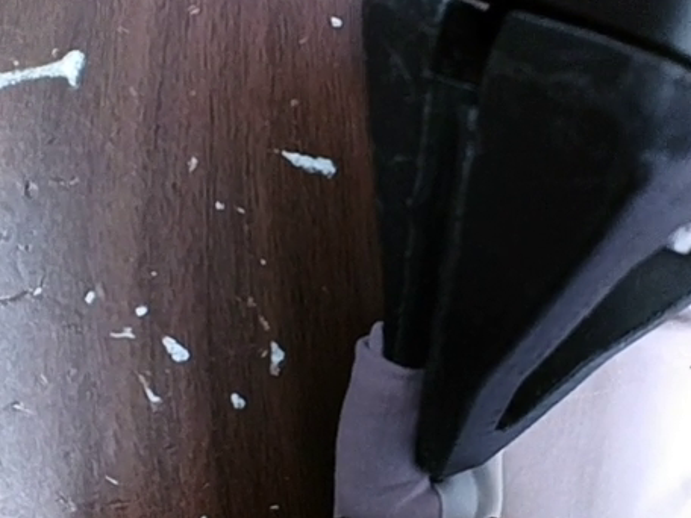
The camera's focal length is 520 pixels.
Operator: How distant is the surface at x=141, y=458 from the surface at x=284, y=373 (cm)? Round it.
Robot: about 3 centimetres
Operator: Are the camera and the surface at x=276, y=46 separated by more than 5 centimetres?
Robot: yes
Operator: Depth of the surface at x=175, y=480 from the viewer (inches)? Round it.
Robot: about 4 inches
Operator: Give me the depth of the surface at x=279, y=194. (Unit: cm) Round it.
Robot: about 10 centimetres
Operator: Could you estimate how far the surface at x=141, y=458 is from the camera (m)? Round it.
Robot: about 0.09 metres
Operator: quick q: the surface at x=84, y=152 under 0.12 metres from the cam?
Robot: yes
